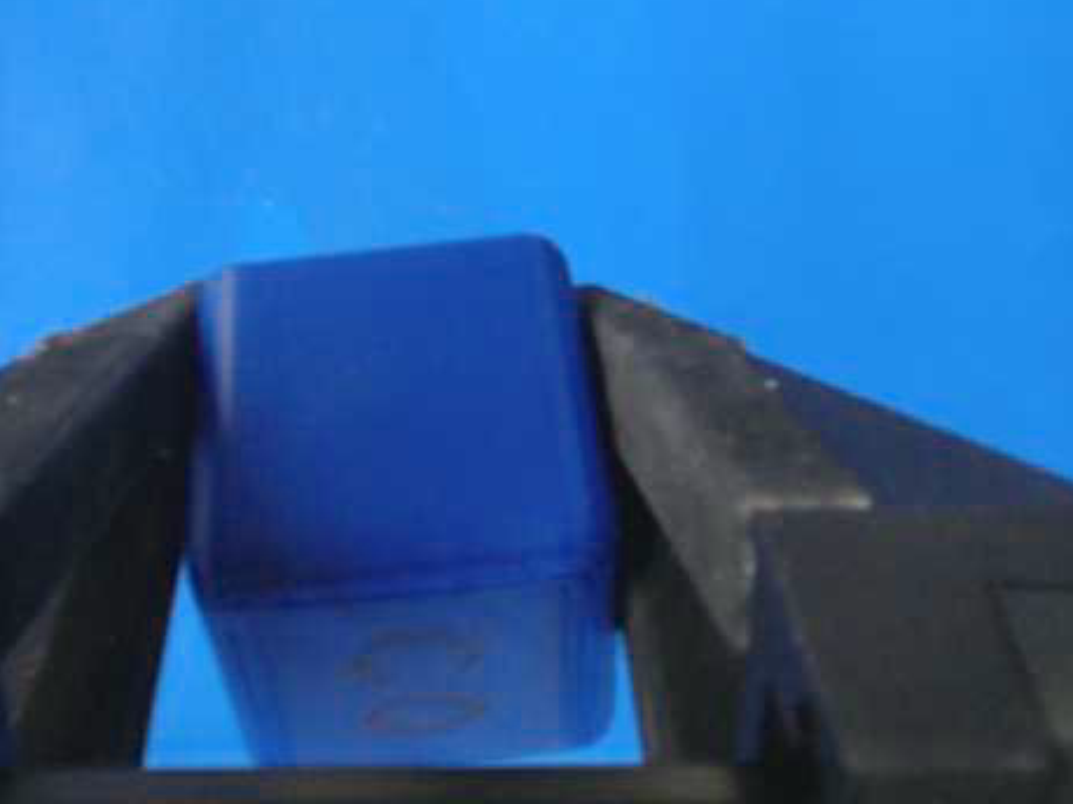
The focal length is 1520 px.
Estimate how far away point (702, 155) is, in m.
0.283
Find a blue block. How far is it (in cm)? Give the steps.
Pixel: (398, 428)
Edges: (190, 533), (608, 488)
Size in pixels = sqrt((608 - 190)**2 + (533 - 488)**2) = 420 px
True size ~ 3.6 cm
Depth = focal length * true size / size in pixels = 1520 * 3.6 / 420 = 13.0 cm
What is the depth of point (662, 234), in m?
0.280
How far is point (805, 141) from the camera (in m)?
0.284
